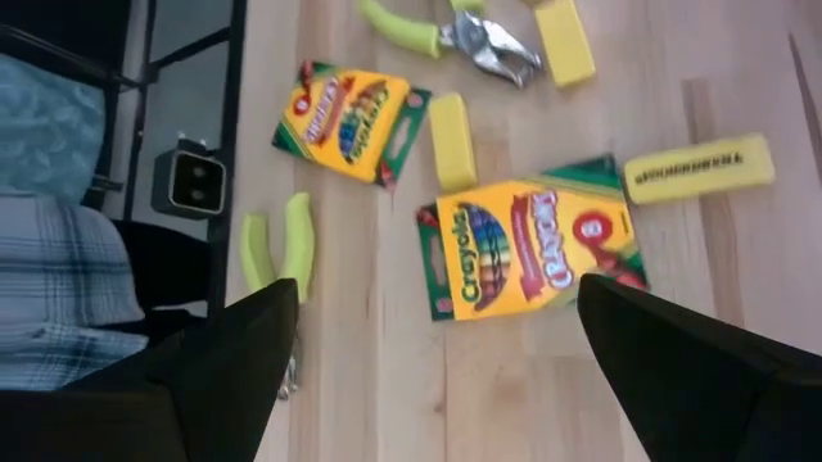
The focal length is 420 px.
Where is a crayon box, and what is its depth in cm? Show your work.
Position in the image: (518, 235)
Edge pixels: (426, 265), (630, 220)
Apparent span = √((630 − 426)² + (265 − 220)²) = 209 px
Actual span ≈ 11.2 cm
Depth = focal length × actual span ÷ apparent span = 420 × 11.2 ÷ 209 = 22.5 cm
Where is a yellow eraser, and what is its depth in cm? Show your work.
Position in the image: (726, 164)
Edge pixels: (694, 146), (703, 193)
Apparent span = √((703 − 694)² + (193 − 146)²) = 48 px
Actual span ≈ 2.2 cm
Depth = focal length × actual span ÷ apparent span = 420 × 2.2 ÷ 48 = 19.3 cm
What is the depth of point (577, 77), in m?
0.221
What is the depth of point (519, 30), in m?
0.251
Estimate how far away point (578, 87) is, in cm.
23.0
